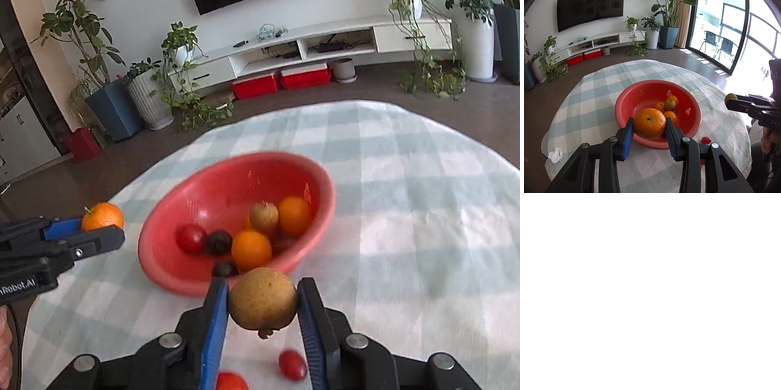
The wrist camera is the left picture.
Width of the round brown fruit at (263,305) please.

29 mm.

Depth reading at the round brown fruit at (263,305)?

110 mm.

